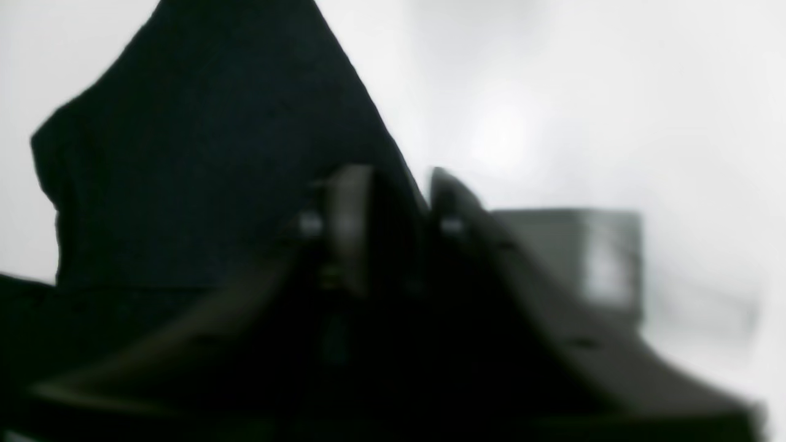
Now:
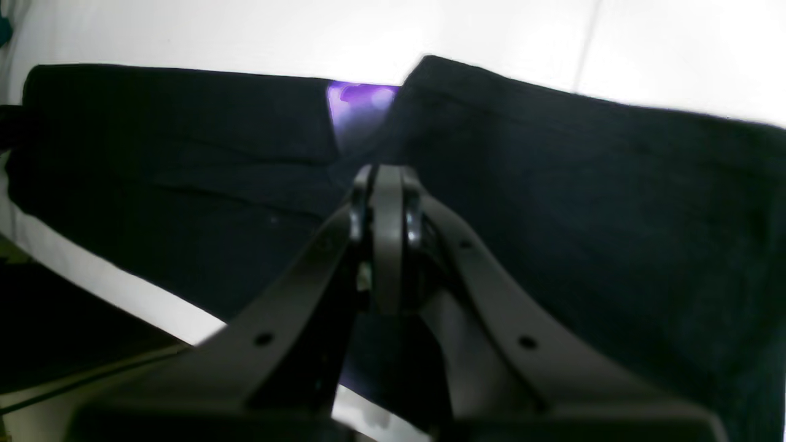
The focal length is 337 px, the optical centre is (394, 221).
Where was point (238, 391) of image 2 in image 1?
on the gripper
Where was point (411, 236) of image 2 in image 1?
moved
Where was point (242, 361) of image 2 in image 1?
on the gripper
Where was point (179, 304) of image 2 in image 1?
out of view
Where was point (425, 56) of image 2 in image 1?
out of view
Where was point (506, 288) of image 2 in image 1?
on the gripper
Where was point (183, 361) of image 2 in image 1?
on the gripper
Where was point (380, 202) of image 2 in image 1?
on the gripper
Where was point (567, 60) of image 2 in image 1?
out of view
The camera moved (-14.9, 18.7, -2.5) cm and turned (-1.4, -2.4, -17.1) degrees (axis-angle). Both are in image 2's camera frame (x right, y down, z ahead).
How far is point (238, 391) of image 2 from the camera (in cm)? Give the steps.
Same point in image 1: it moves with the camera, so can't triangulate
Depth by eye ~ 4.7 cm
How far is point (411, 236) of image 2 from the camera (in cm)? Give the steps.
Same point in image 1: it moved, so can't triangulate
Depth by eye ~ 9.3 cm
